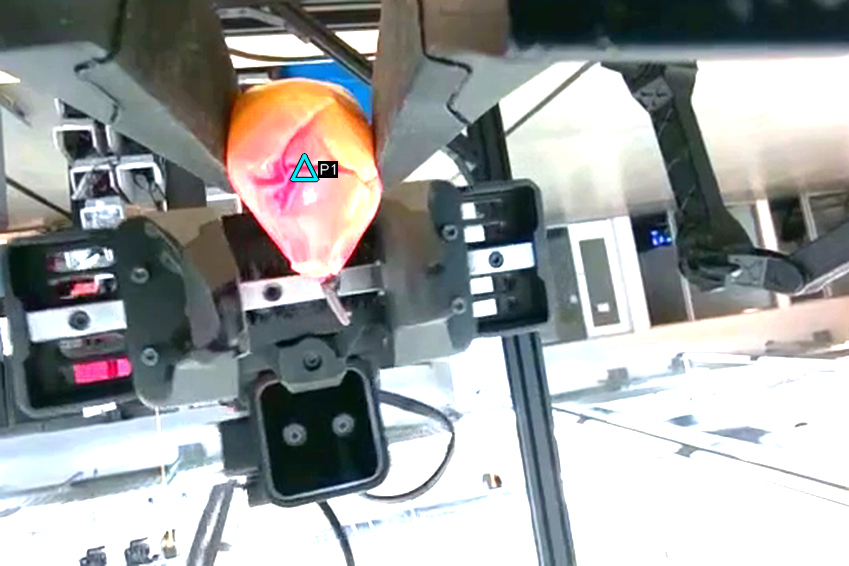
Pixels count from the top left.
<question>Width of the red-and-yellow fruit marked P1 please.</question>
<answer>2.5 centimeters</answer>
